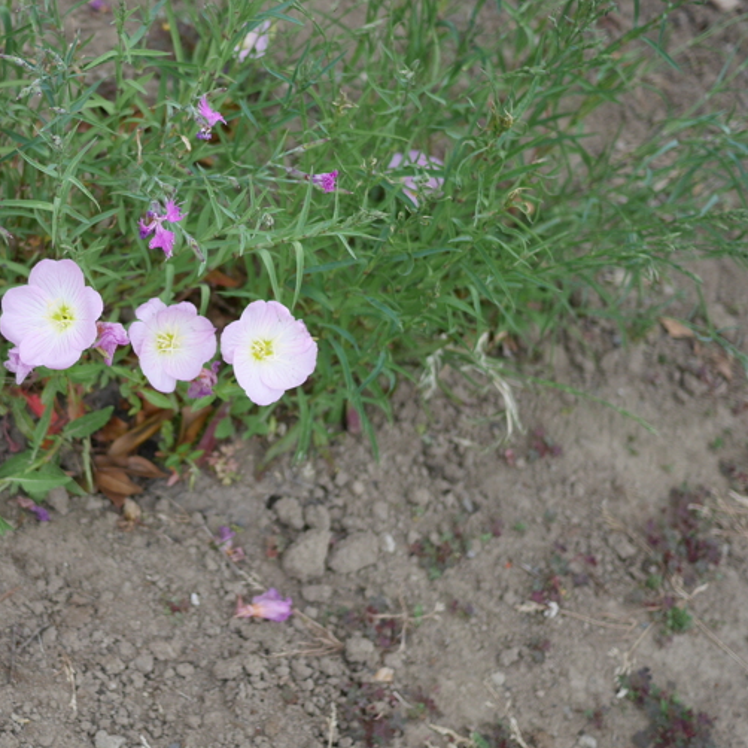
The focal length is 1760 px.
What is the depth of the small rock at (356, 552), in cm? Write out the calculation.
Endpoints: (328, 565), (379, 541)
Physical size ≈ 2.8 cm
Size in pixels = √((379 - 328)² + (565 - 541)²) = 56 px
Distance from the camera = focal length × physical size / size in pixels = 1760 × 2.8 / 56 = 88.0 cm
